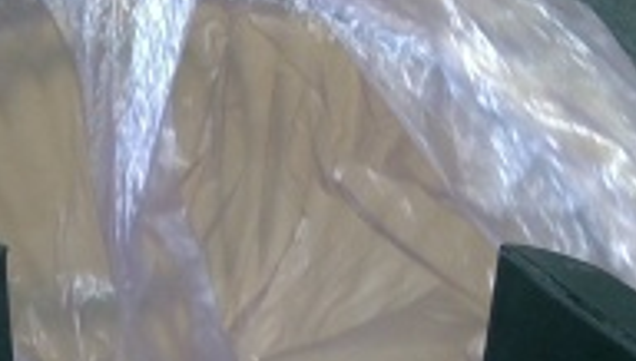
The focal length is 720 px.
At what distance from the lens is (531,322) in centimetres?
7.9

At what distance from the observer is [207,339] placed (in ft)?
0.553

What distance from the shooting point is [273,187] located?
179mm

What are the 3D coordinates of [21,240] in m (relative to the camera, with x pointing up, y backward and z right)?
(-0.016, -0.181, -0.079)

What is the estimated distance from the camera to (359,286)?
0.180 meters

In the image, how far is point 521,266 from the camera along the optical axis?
0.266ft

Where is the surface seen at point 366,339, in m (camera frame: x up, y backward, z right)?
(-0.039, -0.178, 0.011)

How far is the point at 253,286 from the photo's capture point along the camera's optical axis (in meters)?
0.179

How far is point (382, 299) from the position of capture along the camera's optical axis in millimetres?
179

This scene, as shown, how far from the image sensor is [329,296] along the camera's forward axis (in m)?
0.179

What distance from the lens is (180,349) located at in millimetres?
169
